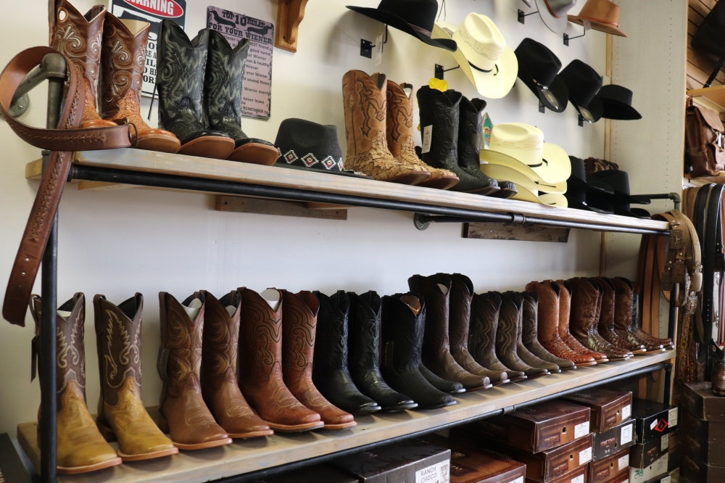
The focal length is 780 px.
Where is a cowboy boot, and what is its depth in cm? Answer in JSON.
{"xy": [72, 394], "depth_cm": 166.3}
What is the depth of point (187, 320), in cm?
178.3
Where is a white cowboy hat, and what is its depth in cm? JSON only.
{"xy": [527, 153], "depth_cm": 255.7}
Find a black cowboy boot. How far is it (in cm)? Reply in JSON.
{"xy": [186, 93], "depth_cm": 179.1}
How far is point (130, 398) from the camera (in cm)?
172.4
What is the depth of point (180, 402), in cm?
178.0
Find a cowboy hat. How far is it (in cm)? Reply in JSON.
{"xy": [481, 54], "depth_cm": 249.5}
